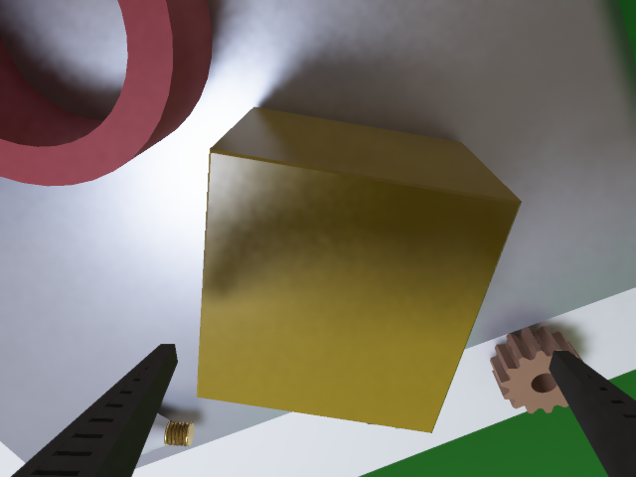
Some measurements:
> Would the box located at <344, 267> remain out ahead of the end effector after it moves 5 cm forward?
nope
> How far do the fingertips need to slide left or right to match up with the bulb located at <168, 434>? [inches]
left: 4.1 in
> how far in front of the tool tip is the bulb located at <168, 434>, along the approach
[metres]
about 0.085 m
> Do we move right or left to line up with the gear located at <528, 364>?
right
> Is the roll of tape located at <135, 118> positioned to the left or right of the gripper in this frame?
left
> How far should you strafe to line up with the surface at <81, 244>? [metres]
left: 0.138 m
